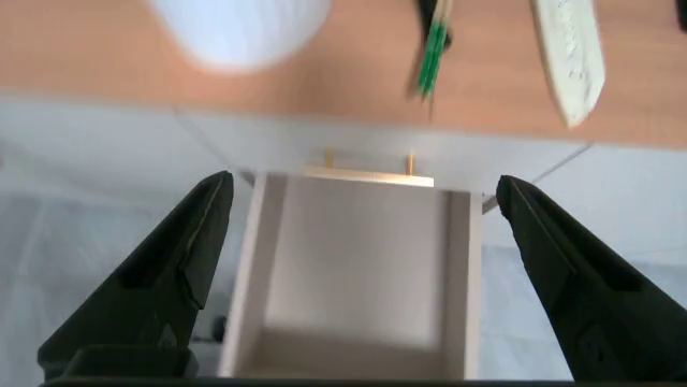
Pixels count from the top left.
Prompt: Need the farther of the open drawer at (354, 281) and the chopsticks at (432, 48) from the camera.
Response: Looks like the open drawer.

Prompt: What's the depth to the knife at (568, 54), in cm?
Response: Somewhere near 26.1 cm.

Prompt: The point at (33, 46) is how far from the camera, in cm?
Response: The camera is 30.2 cm from the point at (33, 46).

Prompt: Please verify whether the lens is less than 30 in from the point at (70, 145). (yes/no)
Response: Yes.

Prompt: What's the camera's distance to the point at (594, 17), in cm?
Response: I'd estimate 27.2 cm.

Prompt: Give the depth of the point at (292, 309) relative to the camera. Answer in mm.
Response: Roughly 609 mm from the viewpoint.

